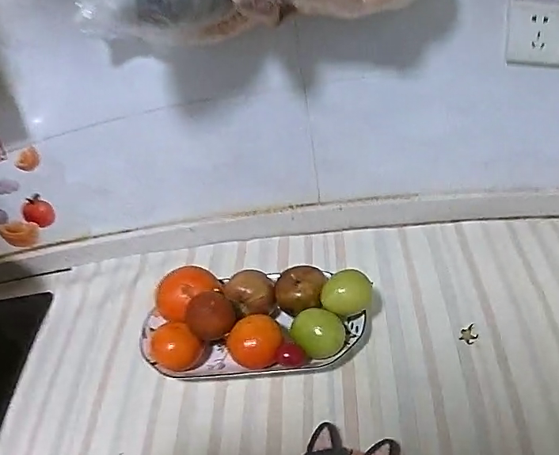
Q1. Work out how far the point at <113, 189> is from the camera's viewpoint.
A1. It's about 0.705 m away.

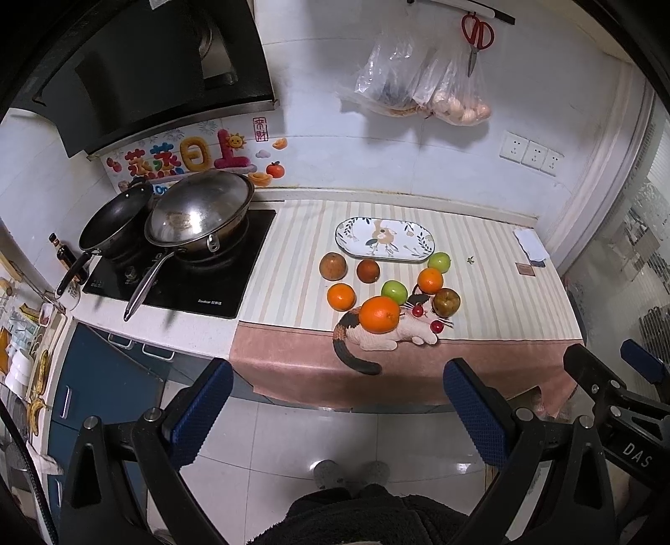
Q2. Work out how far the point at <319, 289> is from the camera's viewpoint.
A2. It's about 0.607 m away.

